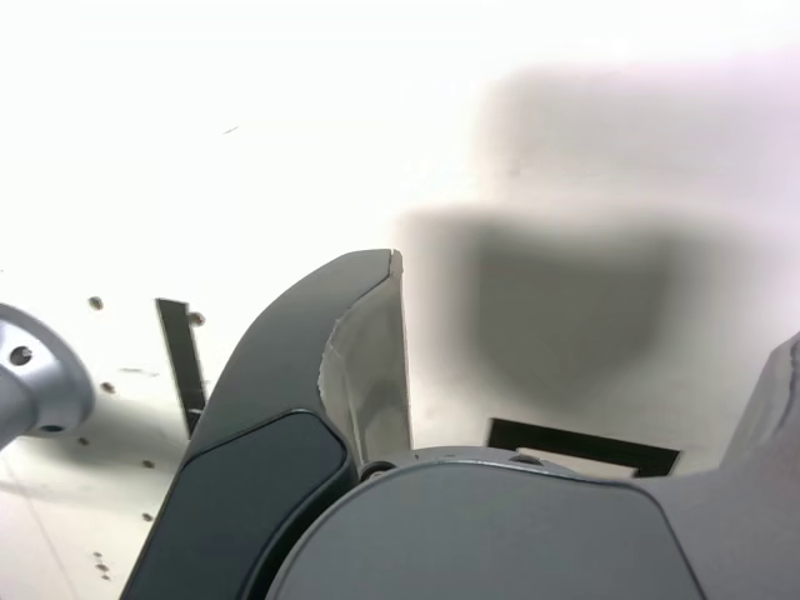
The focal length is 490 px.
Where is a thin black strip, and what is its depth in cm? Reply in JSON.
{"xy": [654, 461], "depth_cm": 25.4}
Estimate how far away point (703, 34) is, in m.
0.162
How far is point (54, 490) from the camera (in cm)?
39.3
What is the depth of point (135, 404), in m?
0.318
